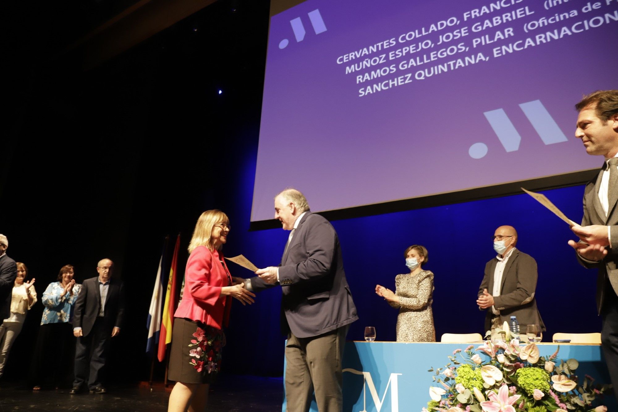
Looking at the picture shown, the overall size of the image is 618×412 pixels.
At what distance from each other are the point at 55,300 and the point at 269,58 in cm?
377

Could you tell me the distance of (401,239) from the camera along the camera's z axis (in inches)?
213

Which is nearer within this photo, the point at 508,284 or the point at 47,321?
the point at 508,284

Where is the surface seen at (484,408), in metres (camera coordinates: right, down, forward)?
(0.61, 0.70, 1.60)

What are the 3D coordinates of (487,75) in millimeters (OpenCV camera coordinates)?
(1356, -991, 3479)

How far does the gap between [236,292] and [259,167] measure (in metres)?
2.39

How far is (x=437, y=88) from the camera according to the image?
145 inches

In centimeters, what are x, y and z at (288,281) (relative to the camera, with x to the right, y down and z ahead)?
(-10, 37, 222)

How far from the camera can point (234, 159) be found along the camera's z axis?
742 centimetres

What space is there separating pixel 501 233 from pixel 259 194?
2.28 m

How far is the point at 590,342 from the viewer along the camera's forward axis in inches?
71.8

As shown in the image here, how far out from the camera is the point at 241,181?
23.9ft

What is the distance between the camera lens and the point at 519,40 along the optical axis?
336 cm

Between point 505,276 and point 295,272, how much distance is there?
1.78 metres

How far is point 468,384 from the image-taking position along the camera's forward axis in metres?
1.72

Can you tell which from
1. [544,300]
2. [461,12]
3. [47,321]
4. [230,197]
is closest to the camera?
[461,12]

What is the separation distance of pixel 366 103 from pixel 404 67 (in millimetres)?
430

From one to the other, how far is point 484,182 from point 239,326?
4.83 metres

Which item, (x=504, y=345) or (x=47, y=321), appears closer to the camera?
(x=504, y=345)

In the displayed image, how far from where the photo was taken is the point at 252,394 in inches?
188

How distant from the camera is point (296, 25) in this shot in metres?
4.79

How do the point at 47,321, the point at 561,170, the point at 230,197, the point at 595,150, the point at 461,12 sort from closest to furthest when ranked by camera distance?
the point at 595,150 → the point at 561,170 → the point at 461,12 → the point at 47,321 → the point at 230,197

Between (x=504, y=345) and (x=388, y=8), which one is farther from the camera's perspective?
(x=388, y=8)
